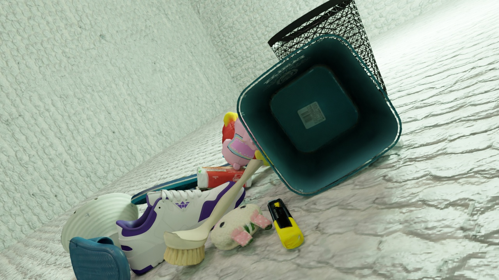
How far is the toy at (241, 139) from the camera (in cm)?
74.4
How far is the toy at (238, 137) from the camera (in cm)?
95.6
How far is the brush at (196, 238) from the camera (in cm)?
60.1
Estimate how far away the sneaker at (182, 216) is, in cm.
65.4
